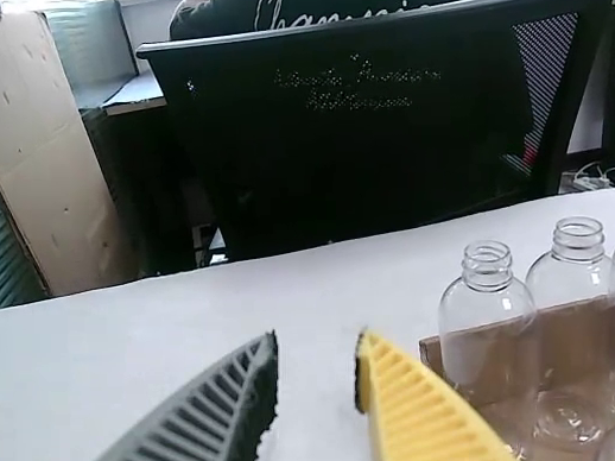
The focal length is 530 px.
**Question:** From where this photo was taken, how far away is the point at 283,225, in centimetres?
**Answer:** 66.9cm

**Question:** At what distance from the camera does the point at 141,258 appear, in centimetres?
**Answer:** 154.5cm

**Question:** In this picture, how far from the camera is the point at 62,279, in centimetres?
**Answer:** 107.8cm

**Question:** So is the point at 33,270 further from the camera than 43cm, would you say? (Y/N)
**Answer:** Y

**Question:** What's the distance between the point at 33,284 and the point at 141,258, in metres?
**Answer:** 0.523m

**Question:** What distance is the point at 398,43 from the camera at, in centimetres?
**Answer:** 48.7cm

